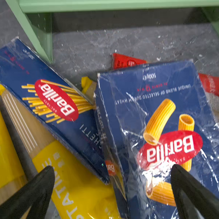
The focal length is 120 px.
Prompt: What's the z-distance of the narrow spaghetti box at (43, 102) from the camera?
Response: 0.190 meters

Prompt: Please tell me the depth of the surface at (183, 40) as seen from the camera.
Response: 0.342 meters

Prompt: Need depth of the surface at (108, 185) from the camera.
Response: 0.197 meters

